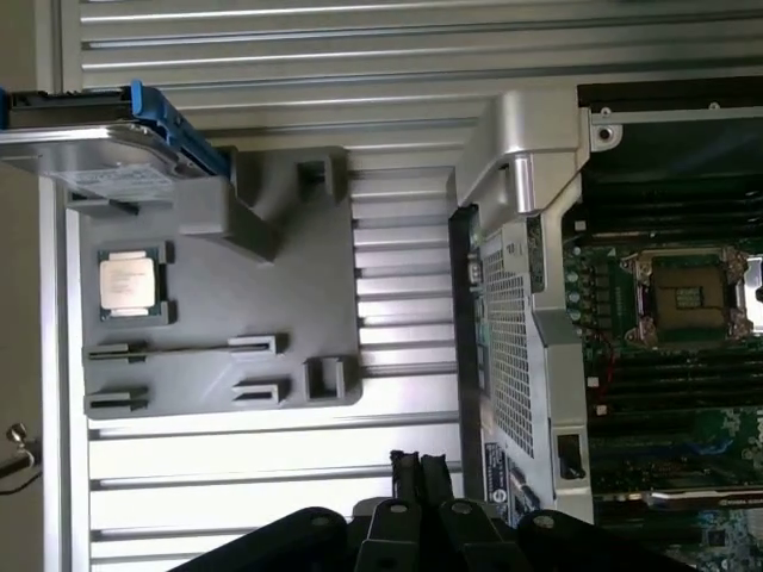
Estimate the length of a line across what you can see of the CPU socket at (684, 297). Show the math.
Real span ~ 8.1 cm
Opposite edges: (635, 300), (741, 294)
Apparent span = sqrt((741 - 635)**2 + (300 - 294)**2) = 106 px
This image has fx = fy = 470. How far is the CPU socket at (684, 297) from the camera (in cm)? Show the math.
Depth = focal length * real span / apparent span = 470 * 8.1 / 106 = 35.9 cm
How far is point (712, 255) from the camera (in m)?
0.360
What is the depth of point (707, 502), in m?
0.284
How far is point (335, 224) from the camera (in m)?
0.374
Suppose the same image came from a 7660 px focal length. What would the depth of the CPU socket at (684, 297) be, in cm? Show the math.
Depth = focal length * real span / apparent span = 7660 * 8.1 / 106 = 585.3 cm
